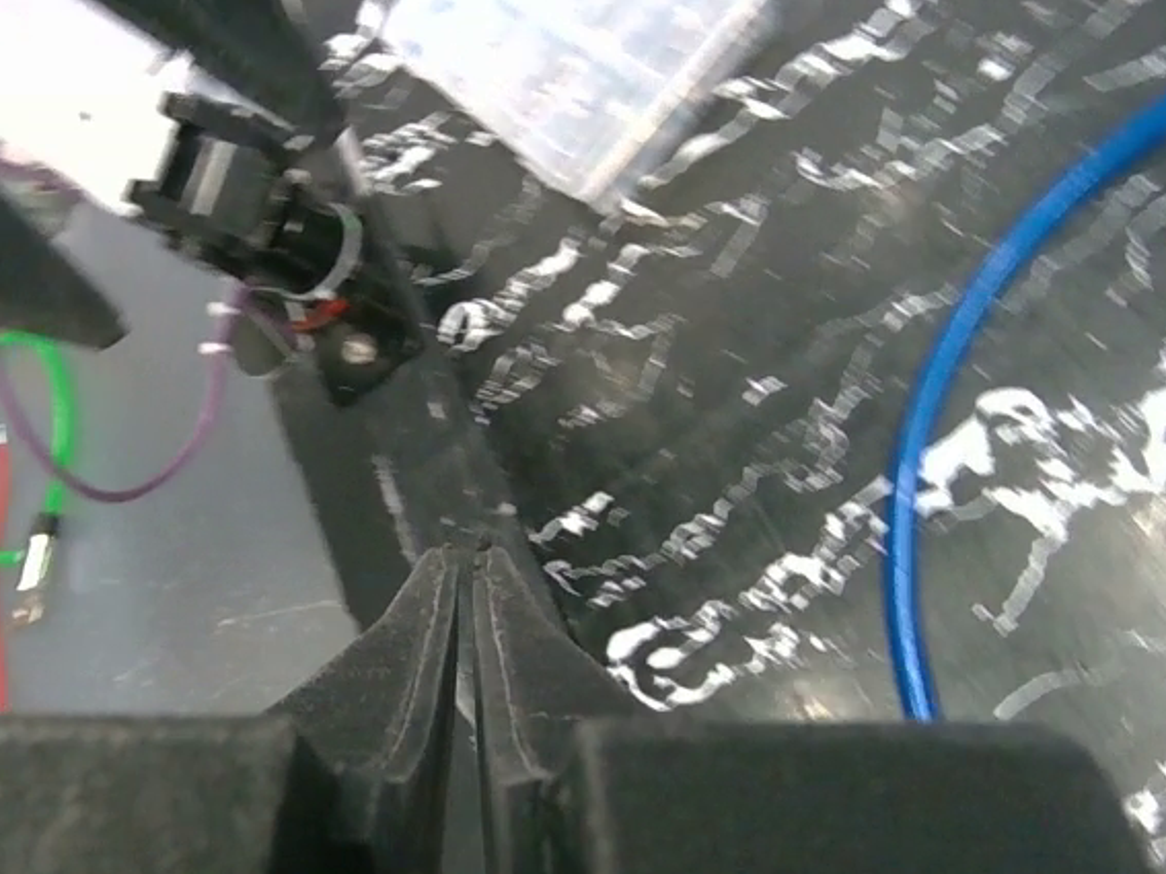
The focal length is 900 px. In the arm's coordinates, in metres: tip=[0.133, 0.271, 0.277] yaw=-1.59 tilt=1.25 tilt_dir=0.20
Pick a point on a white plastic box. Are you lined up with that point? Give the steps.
White plastic box: at (578, 40)
Spot straight below the gripper: (811, 655)
Gap right in the picture: about -0.065 m
Gap up in the picture: about 0.307 m
Picture right, in the arm's axes = (cos(yaw), sin(yaw)) = (cos(-1.59), sin(-1.59)) = (-0.019, -1.000)
Picture up, in the arm's axes = (-sin(yaw), cos(yaw)) = (1.000, -0.019)
Move = gap right * picture right + gap up * picture up = -0.065 * (-0.019, -1.000) + 0.307 * (1.000, -0.019) = (0.308, 0.059) m
Goal = tip + move = (0.133, 0.271) + (0.308, 0.059) = (0.441, 0.330) m
Distance to move = sqrt(0.308^2 + 0.059^2) = 0.314 m
Lined up (within 0.02 m)? 0.314 >= 0.02, so no
